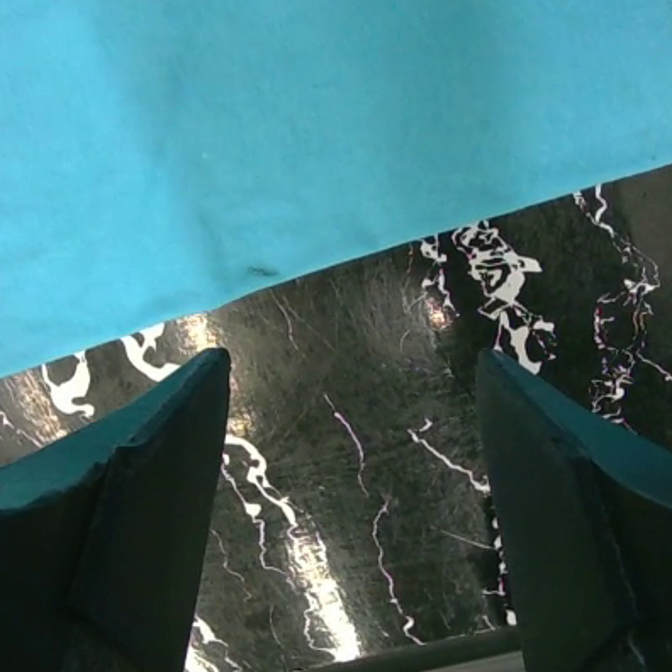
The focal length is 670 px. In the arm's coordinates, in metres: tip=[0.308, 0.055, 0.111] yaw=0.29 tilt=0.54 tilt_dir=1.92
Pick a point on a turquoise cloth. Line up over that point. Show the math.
Turquoise cloth: at (82, 141)
Where the gripper would land: (363, 244)
Error right in the image ≈ -0.097 m
Error up in the image ≈ 0.038 m
Image right, in the arm's axes = (cos(yaw), sin(yaw)) = (cos(0.29), sin(0.29)) = (0.958, 0.286)
Image up, in the arm's axes = (-sin(yaw), cos(yaw)) = (-0.286, 0.958)
Move = error right * image right + error up * image up = -0.097 * (0.958, 0.286) + 0.038 * (-0.286, 0.958) = (-0.104, 0.009) m
Goal = tip + move = (0.308, 0.055) + (-0.104, 0.009) = (0.204, 0.064) m
Distance to move = sqrt((-0.104)^2 + 0.009^2) = 0.104 m
Lined up before the move (within 0.02 m)? 0.104 >= 0.02, so no
